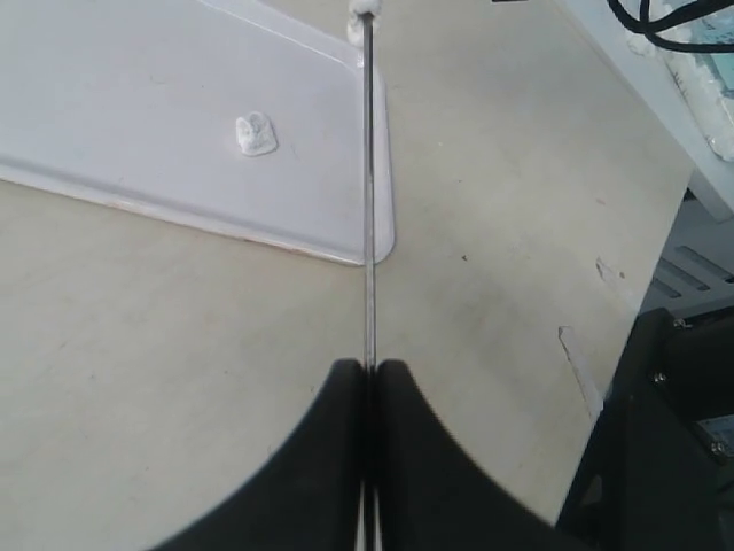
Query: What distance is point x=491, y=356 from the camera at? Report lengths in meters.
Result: 0.385 m or so.
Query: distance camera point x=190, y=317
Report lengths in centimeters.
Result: About 28.3 cm from the camera.
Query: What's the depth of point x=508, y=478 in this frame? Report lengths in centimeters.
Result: It's roughly 34.7 cm from the lens.
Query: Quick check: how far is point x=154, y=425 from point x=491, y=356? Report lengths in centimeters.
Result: My estimate is 22.3 cm.
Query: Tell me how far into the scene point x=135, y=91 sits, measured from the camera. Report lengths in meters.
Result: That's 0.321 m.
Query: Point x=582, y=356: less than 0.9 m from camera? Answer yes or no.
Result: Yes
